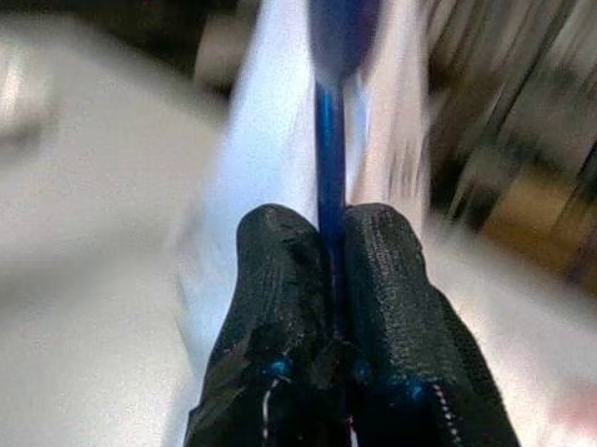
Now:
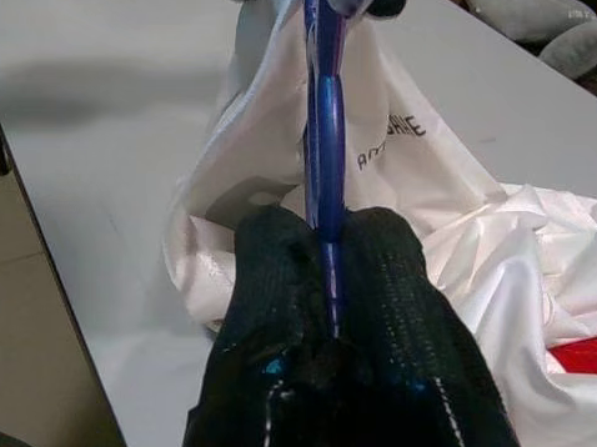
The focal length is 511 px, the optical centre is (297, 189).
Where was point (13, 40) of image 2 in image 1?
out of view
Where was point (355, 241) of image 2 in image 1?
on the gripper
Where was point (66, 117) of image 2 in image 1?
out of view
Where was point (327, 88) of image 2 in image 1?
moved
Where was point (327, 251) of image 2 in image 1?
on the gripper
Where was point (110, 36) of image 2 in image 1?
out of view
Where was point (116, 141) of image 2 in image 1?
out of view
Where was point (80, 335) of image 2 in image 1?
out of view
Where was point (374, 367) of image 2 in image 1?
on the gripper
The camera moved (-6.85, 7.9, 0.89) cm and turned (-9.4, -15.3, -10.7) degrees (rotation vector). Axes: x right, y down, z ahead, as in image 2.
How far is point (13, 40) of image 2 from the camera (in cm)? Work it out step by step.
In image 1: out of view, so can't triangulate
Depth ≈ 45.1 cm
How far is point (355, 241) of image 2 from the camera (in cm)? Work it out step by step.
In image 1: it moves with the camera, so can't triangulate
Depth ≈ 8.0 cm
